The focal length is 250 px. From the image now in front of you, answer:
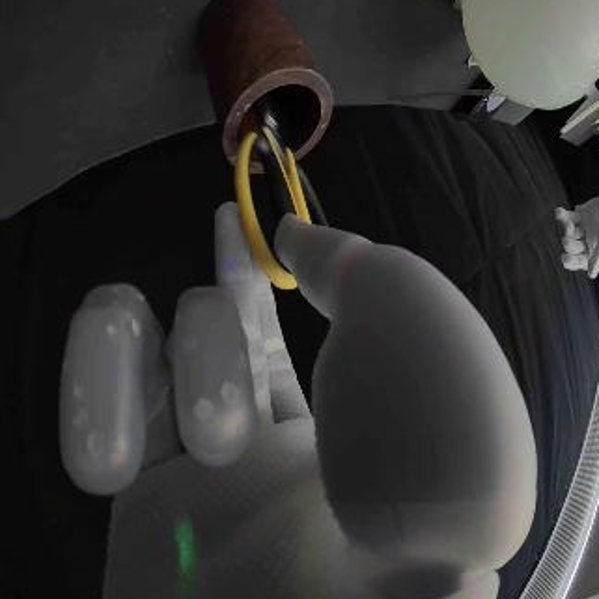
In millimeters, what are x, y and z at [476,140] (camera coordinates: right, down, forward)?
(930, -689, 1027)

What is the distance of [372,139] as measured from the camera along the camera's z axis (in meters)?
0.749

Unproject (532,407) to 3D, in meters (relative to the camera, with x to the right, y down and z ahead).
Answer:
(1.099, 0.415, 0.823)

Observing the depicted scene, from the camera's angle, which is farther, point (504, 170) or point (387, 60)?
point (504, 170)

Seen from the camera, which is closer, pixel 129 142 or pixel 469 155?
pixel 129 142

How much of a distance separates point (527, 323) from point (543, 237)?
0.675 meters

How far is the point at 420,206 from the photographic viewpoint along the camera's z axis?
0.762 m

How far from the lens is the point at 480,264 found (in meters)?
0.838

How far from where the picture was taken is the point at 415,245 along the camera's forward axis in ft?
2.371

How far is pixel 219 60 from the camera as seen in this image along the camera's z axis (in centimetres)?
14.8

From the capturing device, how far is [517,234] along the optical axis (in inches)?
39.17

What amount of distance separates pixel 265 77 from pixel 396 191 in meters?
0.710

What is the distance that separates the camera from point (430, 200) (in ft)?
2.567

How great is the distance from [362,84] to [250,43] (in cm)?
22.9

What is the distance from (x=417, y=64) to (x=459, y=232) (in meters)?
0.691

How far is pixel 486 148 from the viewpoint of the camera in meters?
1.048

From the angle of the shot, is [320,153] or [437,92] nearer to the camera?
[437,92]
